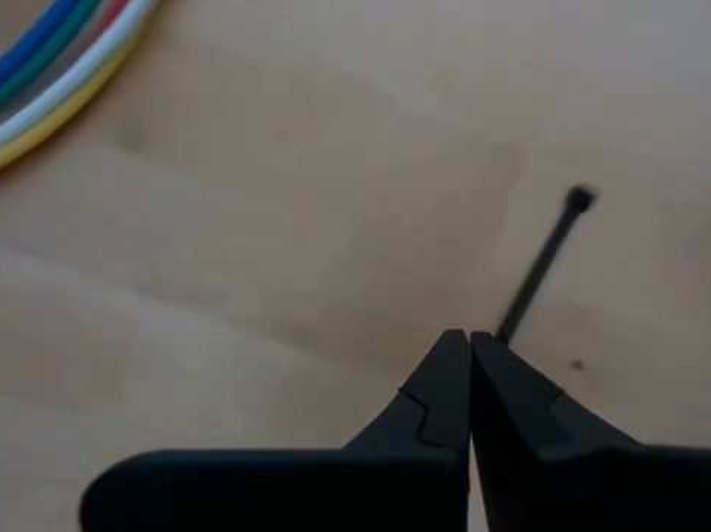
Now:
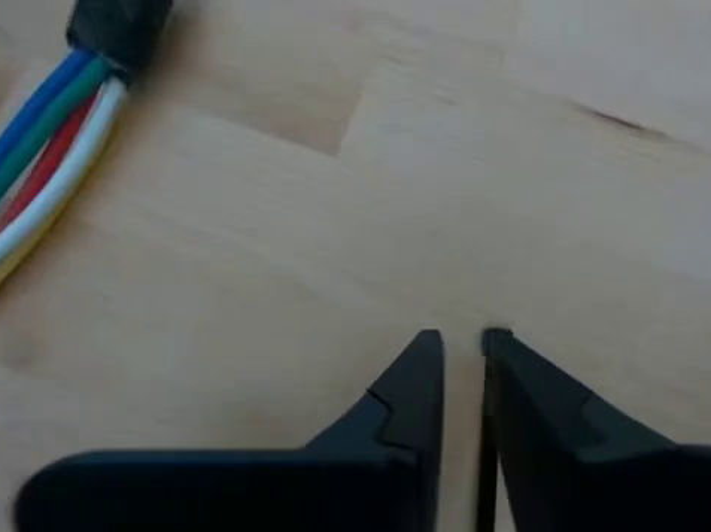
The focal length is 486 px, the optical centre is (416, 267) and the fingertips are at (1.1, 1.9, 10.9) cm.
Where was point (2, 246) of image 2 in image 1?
[103, 49]
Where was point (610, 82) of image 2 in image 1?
out of view
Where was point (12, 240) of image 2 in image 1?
[112, 43]
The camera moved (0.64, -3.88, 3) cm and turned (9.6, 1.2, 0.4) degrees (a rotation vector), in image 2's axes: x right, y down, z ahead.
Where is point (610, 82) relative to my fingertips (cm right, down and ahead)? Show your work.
In image 1: out of view, so can't triangulate
Depth by eye: about 15.1 cm
Right of the camera = (x - centre x) * depth / focal length = (610 - 416) * 15.1 / 486 = 6.0 cm
Down from the camera = (y - centre y) * depth / focal length = (82 - 267) * 15.1 / 486 = -5.7 cm
From the fingertips = (right, down, depth) - fingertips = (6.0, -5.7, 15.1) - (1.1, 1.9, 10.9) = (4.9, -7.6, 4.2) cm
Between the fingers? no
